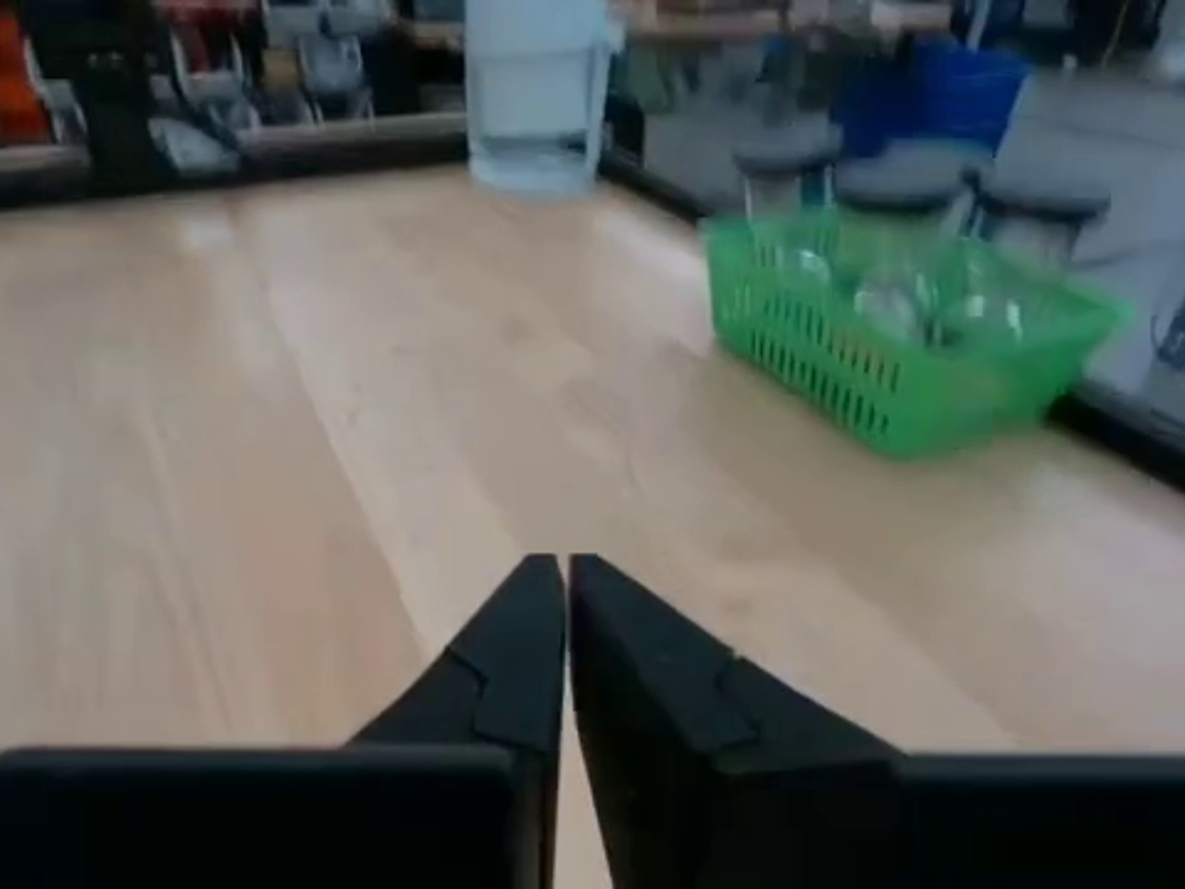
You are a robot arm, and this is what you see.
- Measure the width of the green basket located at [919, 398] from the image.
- The width of the green basket located at [919, 398] is 8.6 centimeters.
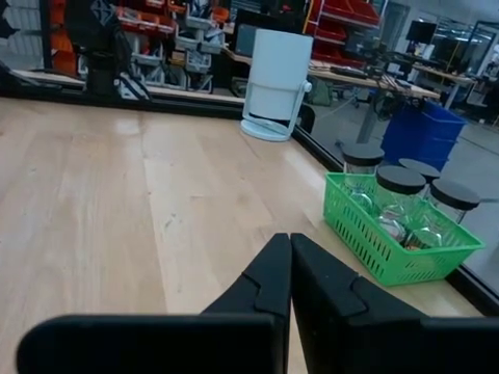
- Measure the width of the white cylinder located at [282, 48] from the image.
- The width of the white cylinder located at [282, 48] is 10.2 centimeters.
